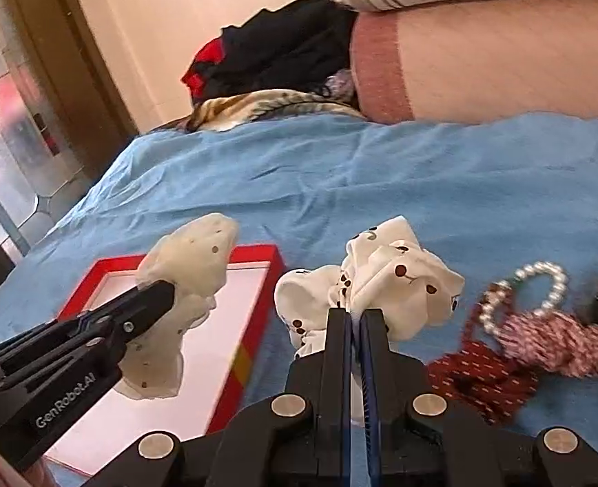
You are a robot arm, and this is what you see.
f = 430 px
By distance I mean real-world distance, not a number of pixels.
| Euclidean the spot at (274, 439)–the spot at (65, 89) | 1319 millimeters |
| the spot at (78, 435) camera range | 337 millimeters |
| the spot at (65, 89) vs the spot at (211, 364) nearer camera | The spot at (211, 364) |
| foreground pick, the spot at (290, 118) vs the spot at (274, 439) | The spot at (274, 439) |
| the spot at (317, 263) camera depth | 429 millimeters |
| sensor-to-spot at (76, 481) distance | 293 millimeters |
